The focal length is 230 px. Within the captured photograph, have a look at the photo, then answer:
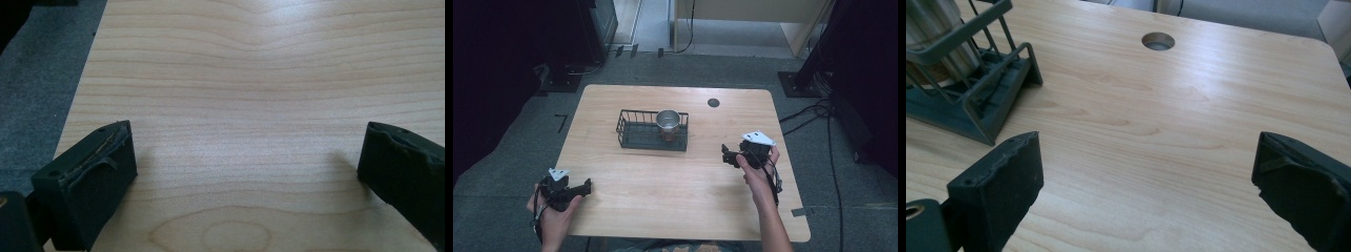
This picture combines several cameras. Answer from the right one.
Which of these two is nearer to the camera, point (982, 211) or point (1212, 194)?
point (982, 211)

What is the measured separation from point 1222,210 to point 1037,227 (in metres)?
0.150

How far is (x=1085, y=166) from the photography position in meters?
0.211

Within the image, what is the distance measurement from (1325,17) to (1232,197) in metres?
1.788

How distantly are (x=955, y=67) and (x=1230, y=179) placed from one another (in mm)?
258

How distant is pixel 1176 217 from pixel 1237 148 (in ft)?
0.315

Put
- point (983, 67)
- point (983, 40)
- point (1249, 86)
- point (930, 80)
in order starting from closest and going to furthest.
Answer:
1. point (930, 80)
2. point (983, 67)
3. point (1249, 86)
4. point (983, 40)

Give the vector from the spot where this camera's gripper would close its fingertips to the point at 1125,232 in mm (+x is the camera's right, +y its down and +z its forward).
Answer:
(-11, 76, 64)

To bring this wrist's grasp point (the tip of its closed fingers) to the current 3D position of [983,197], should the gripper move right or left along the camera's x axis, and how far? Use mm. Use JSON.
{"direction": "left", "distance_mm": 46}

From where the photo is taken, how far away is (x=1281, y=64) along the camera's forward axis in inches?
12.31

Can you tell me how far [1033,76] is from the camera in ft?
0.866

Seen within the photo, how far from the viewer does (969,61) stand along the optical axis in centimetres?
20.3

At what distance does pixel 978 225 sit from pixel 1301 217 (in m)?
0.091

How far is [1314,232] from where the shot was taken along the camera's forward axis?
6.3cm

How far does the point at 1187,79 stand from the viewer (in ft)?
0.947

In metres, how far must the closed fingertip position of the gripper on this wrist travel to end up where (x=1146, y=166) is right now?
0.105

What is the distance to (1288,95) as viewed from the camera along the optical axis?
0.275 m

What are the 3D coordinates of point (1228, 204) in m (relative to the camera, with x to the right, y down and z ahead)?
(0.085, 0.066, 0.192)

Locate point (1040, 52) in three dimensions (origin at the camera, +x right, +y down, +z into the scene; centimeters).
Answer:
(-12.1, -10.3, 31.6)

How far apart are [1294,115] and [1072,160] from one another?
24.8 cm

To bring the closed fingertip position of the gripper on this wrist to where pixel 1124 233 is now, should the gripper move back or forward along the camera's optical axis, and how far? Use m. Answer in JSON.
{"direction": "forward", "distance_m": 0.064}

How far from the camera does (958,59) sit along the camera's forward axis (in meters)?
0.194

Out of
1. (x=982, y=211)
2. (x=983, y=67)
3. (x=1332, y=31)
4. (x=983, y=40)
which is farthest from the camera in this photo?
(x=1332, y=31)

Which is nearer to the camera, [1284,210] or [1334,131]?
[1284,210]

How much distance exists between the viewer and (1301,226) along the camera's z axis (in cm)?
6.7

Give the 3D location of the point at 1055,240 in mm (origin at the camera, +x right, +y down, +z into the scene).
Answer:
(-55, 87, 172)
